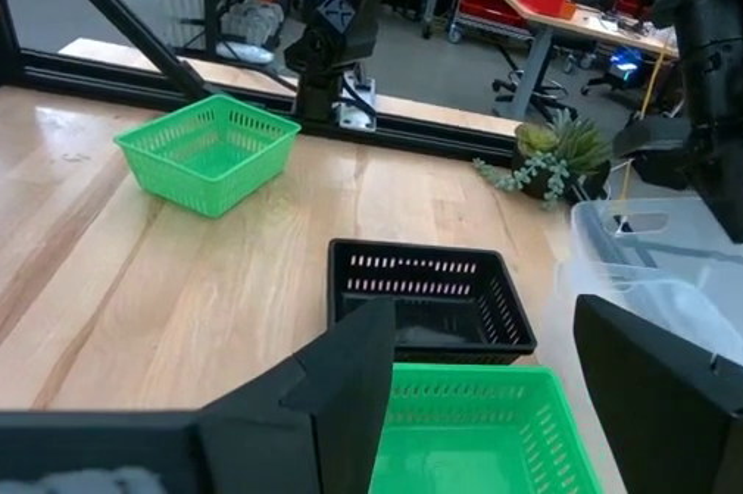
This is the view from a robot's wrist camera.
(1) How far off is the black basket at [462, 325] from whoever took this picture? I need it in cm. Use a full sentence.
Solution: The depth of the black basket at [462, 325] is 42.9 cm.
(2) Up or down, and how much, to bring the fingers in line with the black basket at [462, 325] in the wrist camera picture? I need it in cm. Use a full sentence.
Solution: In the tool frame, the up-or-down offset from the tool line to the black basket at [462, 325] is 17.4 cm down.
